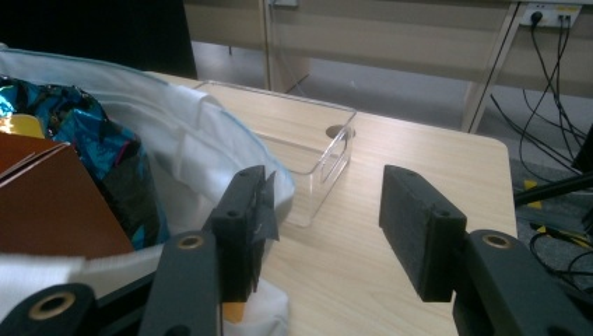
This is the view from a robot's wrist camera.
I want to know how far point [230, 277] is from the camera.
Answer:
Approx. 2.9in.
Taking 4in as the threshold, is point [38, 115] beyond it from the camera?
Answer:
Yes.
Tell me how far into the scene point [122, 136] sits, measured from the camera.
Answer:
Approx. 8.0in.
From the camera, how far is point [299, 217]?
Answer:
Approx. 14.2in.
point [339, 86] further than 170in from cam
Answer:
No.
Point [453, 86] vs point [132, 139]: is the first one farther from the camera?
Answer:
Yes.
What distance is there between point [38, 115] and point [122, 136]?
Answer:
Approx. 2.3in.
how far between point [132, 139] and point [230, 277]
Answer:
Approx. 6.8in.
